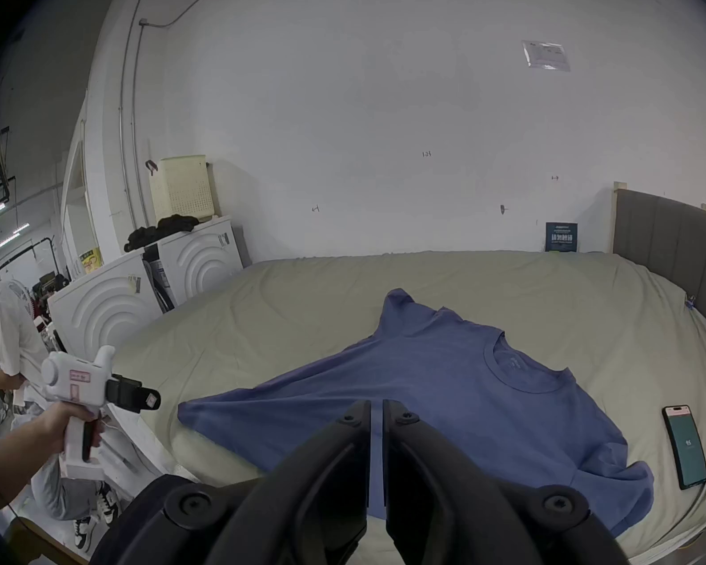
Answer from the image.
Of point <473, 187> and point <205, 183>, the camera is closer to point <473, 187>.
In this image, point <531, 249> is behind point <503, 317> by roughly 49 centimeters.
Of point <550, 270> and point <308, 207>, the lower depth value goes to point <550, 270>.
